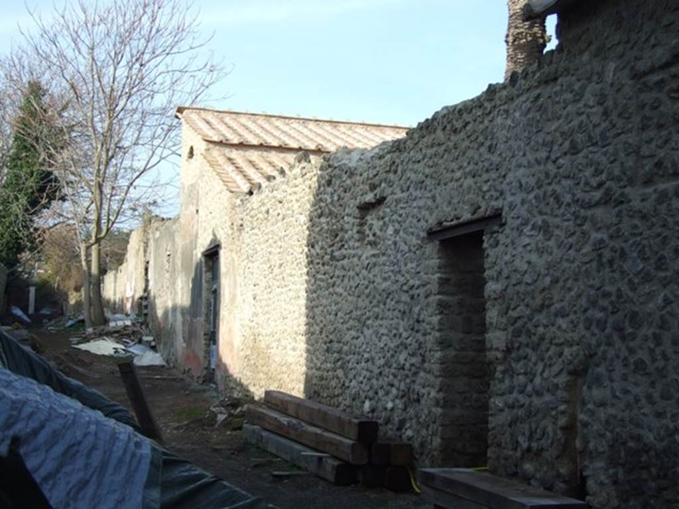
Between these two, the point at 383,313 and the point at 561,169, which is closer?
the point at 561,169

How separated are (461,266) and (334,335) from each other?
2441 mm

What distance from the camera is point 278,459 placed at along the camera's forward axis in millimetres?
8500

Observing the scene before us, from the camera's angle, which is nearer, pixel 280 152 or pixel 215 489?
pixel 215 489

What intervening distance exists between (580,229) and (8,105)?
24524 mm

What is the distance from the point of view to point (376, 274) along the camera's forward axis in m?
8.20

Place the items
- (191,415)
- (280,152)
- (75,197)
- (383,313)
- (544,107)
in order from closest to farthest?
1. (544,107)
2. (383,313)
3. (191,415)
4. (280,152)
5. (75,197)

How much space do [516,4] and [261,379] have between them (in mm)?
7505

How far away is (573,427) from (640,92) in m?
2.02

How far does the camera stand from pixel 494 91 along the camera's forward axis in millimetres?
6238

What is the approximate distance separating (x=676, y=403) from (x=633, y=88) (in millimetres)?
1741

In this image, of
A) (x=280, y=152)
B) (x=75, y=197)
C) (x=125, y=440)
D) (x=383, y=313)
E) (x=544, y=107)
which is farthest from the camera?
(x=75, y=197)

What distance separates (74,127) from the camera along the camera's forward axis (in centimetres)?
2330

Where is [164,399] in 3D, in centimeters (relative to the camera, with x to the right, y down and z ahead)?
(-275, 229, 1342)

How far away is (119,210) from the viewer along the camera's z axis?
22.8 meters

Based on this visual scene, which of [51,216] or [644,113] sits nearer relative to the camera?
[644,113]

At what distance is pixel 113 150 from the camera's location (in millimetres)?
22641

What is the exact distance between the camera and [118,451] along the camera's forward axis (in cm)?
341

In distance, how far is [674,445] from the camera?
4316 mm

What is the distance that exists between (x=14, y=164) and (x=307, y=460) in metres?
21.9

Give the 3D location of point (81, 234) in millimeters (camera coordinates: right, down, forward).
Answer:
(-7451, -564, 24641)

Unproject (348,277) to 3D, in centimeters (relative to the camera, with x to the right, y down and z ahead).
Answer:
(9, 24, 885)

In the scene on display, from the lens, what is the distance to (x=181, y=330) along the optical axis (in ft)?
57.2
